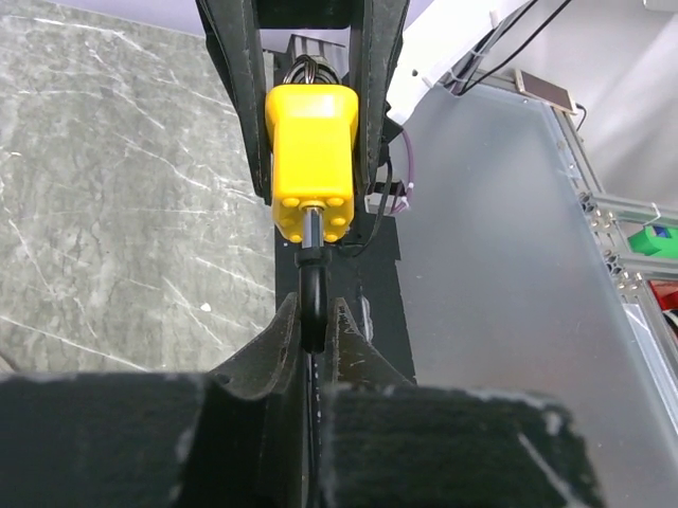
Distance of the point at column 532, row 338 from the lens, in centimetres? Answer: 54 cm from the camera.
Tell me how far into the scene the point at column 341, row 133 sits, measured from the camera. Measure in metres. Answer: About 0.12 m.
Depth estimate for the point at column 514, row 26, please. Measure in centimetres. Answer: It's roughly 76 cm from the lens.
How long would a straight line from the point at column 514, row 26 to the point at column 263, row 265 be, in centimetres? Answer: It's about 67 cm.
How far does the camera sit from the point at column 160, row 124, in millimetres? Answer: Depth: 514 mm.
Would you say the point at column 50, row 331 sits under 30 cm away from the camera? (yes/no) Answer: no
